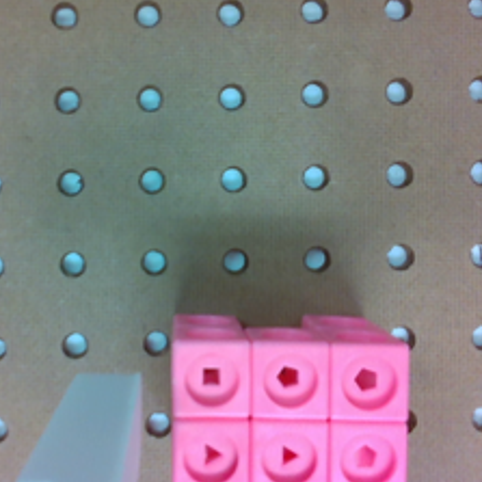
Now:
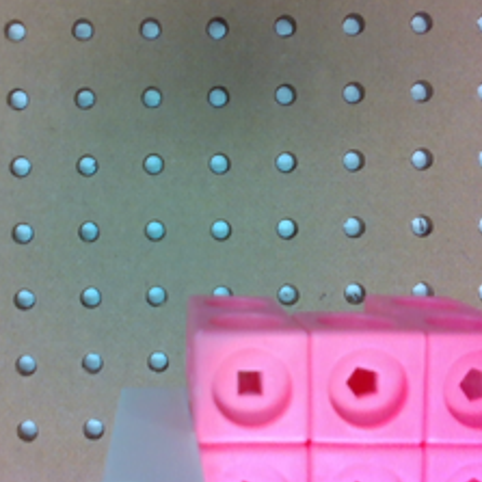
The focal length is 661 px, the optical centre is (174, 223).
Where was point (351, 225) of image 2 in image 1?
[396, 255]
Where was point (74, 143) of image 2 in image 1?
[54, 156]
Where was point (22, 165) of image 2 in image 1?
out of view
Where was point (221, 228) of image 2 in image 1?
[236, 257]
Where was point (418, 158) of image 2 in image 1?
[477, 172]
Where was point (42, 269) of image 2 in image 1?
[15, 310]
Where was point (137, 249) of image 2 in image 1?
[132, 285]
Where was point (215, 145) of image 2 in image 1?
[227, 157]
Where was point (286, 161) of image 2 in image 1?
[315, 175]
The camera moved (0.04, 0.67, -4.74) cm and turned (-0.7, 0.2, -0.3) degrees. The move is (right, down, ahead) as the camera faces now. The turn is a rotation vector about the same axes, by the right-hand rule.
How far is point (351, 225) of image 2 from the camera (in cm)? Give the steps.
Same point in image 1: (396, 255)
Lens distortion: small
Without the rotation = (396, 255) rotated by (0.7, -0.2, 0.3) degrees = (393, 248)
Shift in x = 393 - 351 = 42 px
Pixels from centre = 393 - 174 = 219 px
Depth = (focal length * move right - pixels from centre * move ahead) / shift = (661 * 0.04 - 219 * (-4.74)) / 42 = (26.44 - (-1038.06)) / 42 = 1064.5 / 42 = 25.3 cm
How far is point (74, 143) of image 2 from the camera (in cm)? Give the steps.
Same point in image 1: (54, 156)
Lens distortion: small
Without the rotation = (54, 156) rotated by (0.7, -0.2, 0.3) degrees = (52, 147)
Shift in x = 52 - 74 = -22 px
Pixels from centre = 52 - 174 = -122 px
Depth = (focal length * move right - pixels from centre * move ahead) / shift = (661 * 0.04 - (-122) * (-4.74)) / (-22) = (26.44 - 578.28) / (-22) = -551.84 / (-22) = 25.1 cm
